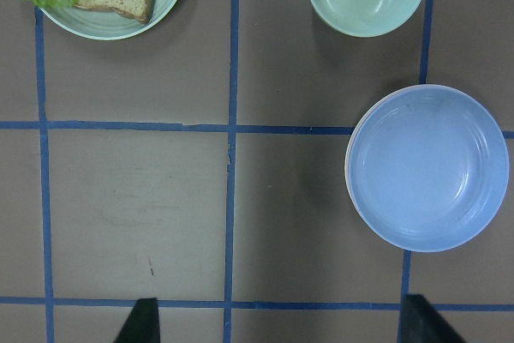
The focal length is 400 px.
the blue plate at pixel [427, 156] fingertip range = 42.2 cm
